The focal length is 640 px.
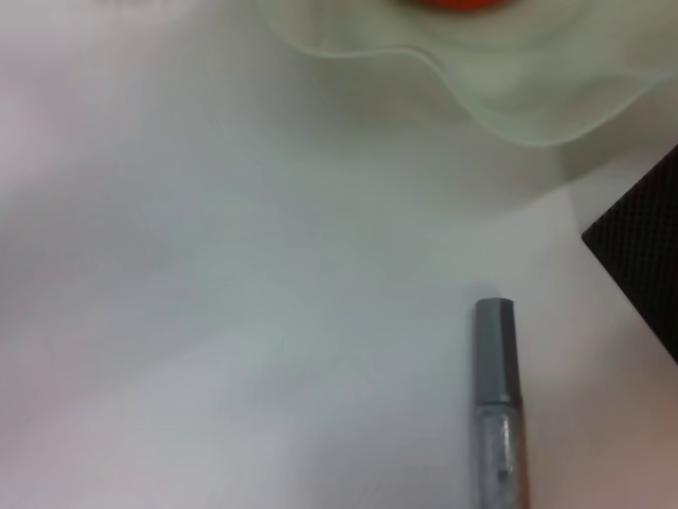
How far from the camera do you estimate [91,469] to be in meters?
0.19

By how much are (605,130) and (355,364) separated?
12.6 cm

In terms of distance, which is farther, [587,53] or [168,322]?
[587,53]

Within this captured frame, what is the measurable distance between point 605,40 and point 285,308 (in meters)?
0.16

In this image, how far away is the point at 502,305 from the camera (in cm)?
20.5

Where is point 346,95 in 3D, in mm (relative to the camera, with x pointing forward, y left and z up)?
(236, 0, 59)

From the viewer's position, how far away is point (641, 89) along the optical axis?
0.576 ft

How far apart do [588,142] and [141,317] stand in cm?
16.7

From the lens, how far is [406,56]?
0.24m

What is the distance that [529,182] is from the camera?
228 millimetres

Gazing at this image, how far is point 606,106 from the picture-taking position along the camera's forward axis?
0.591 feet

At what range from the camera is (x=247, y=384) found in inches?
7.89

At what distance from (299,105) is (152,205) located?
6.4 cm

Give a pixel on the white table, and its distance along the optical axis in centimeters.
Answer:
(212, 319), 20.6 centimeters

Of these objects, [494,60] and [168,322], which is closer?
[168,322]

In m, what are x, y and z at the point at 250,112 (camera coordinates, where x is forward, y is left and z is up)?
(0.232, 0.035, 0.052)

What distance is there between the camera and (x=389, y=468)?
194 mm
